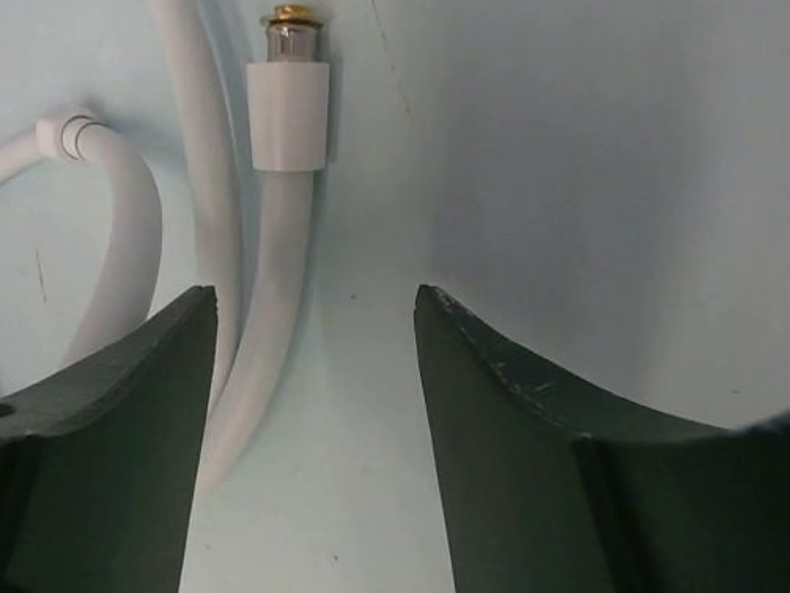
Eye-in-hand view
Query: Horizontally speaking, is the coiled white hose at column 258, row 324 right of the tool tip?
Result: no
